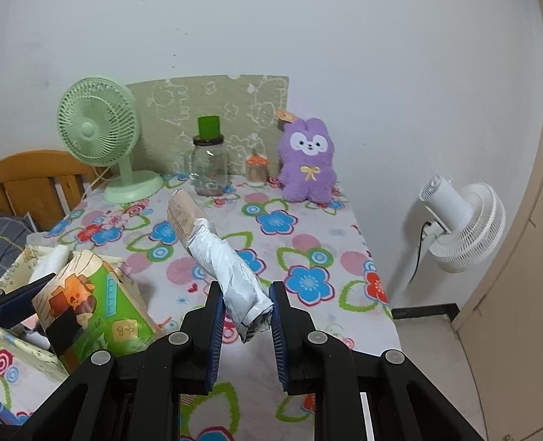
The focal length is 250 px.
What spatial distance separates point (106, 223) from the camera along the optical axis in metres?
0.485

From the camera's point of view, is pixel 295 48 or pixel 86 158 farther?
pixel 295 48

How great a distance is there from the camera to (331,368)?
65 mm

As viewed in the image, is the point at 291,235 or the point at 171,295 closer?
the point at 171,295

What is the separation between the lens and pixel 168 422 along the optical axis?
0.043m

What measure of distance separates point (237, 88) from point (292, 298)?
530 mm

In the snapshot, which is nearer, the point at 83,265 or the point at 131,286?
the point at 83,265

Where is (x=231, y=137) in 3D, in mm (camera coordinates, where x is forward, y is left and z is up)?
(671, 108, 230)

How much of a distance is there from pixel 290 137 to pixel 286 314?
0.561 meters

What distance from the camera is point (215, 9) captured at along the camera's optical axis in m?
0.469

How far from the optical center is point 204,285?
36.8 cm

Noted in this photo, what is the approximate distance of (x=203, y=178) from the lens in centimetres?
57.2

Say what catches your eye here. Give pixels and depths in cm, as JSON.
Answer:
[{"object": "white plastic-wrapped roll", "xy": [224, 265], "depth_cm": 10.9}]

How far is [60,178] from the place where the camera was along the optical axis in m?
0.682

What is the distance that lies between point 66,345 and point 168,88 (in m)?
0.682

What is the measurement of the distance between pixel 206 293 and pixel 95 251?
255 mm

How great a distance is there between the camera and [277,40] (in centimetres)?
52.6

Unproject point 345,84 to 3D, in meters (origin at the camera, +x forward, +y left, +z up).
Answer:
(0.584, -0.204, 0.357)
